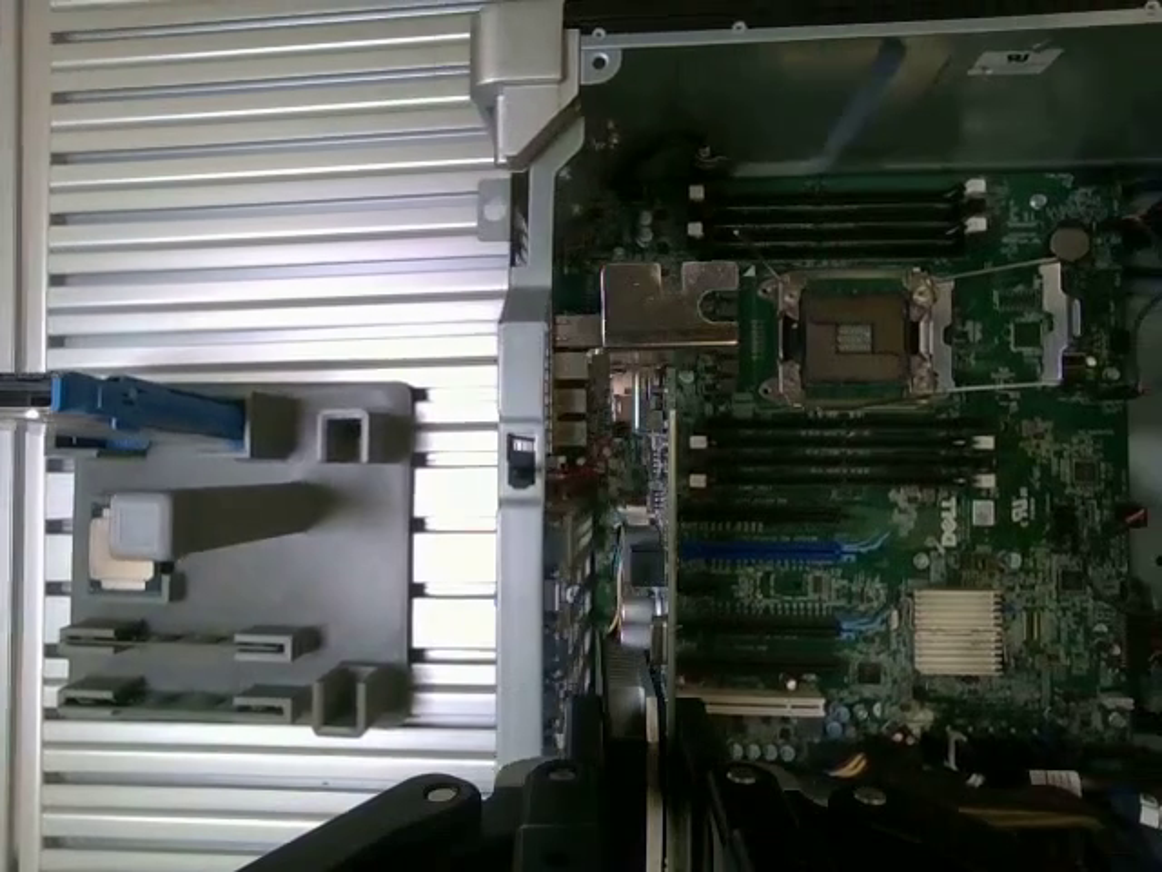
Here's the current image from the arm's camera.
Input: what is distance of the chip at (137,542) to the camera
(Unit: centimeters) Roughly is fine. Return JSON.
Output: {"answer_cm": 30}
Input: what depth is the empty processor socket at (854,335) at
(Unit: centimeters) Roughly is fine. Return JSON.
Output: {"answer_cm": 39}
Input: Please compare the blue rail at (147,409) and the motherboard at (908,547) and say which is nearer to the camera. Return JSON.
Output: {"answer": "blue rail"}
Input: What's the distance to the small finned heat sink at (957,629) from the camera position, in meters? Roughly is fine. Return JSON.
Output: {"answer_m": 0.37}
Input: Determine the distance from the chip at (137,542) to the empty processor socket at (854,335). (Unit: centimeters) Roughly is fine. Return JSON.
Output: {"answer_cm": 36}
